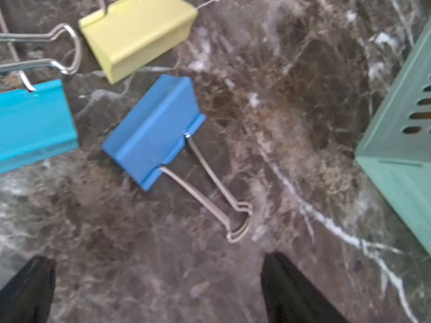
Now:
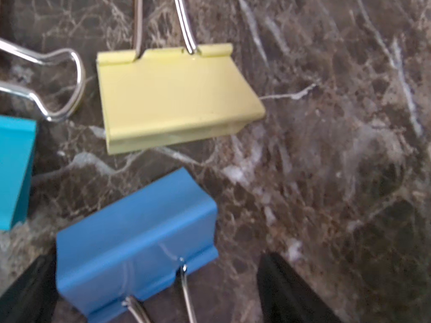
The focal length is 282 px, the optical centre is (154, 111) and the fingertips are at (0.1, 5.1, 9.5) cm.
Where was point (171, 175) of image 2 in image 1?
[157, 80]
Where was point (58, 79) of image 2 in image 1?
[60, 50]
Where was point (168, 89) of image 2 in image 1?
[133, 23]
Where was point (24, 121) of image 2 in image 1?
[52, 81]
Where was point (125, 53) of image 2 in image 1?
[96, 13]
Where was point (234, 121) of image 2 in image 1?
[181, 24]
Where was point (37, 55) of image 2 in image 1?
[43, 35]
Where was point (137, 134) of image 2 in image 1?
[126, 55]
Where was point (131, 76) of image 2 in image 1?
[106, 26]
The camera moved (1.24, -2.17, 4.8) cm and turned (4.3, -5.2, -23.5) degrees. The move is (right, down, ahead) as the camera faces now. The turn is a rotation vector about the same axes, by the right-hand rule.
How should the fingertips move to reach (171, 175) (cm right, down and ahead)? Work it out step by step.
In image 1: (157, 80)
Lens distortion: small, but non-square pixels can throw off triangulation
Depth by eye ≈ 10.6 cm
Right of the camera ≈ 0.6 cm
Down from the camera ≈ 2.2 cm
From the fingertips = (right, down, depth) − fingertips = (0.6, 2.2, 10.6) − (0.1, 5.1, 9.5) = (0.5, -2.9, 1.1) cm
If I closed now, would that point be between the fingertips? no
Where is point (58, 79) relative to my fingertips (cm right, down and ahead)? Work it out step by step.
In image 1: (60, 50)
Lens distortion: small
With the camera's turn undone = (60, 50) rotated by (-4.3, 5.2, 23.5) degrees = (115, 46)
Parallax in x = 115 − 58 = 57 px
Pixels from centre = 115 − 154 = -39 px
Depth = (focal length × move right − pixels from centre × move ahead) ÷ parallax = (282 × 1.24 − (-39) × 4.8) ÷ 57 = (349.68 − (-187.2)) ÷ 57 = 536.88 ÷ 57 = 9.4 cm
Right of the camera = (x − centre x) × depth ÷ focal length = (58 − 154) × 9.4 ÷ 282 = -3.2 cm
Down from the camera = (y − centre y) × depth ÷ focal length = (79 − 111) × 9.4 ÷ 282 = -1.1 cm
From the fingertips = (right, down, depth) − fingertips = (-3.2, -1.1, 9.4) − (0.1, 5.1, 9.5) = (-3.3, -6.2, -0.1) cm
If I closed now, would that point be between the fingertips? no
